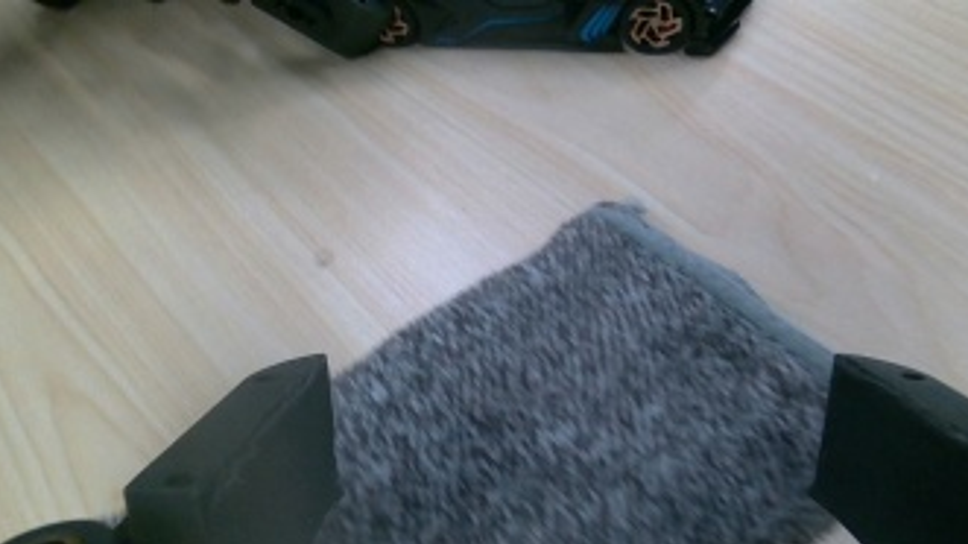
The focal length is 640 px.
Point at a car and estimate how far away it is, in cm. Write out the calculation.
Position in the image: (650, 36)
Edge pixels: (293, 27), (738, 27)
Span in the image = 738 − 293 = 445 px
True span ≈ 14.5 cm
Distance = focal length × true span ÷ span in the image = 640 × 14.5 ÷ 445 = 20.9 cm
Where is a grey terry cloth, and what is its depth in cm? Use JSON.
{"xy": [577, 425], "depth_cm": 14.2}
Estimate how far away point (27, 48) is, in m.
0.24
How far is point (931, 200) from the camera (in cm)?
17.8
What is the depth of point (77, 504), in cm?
16.2
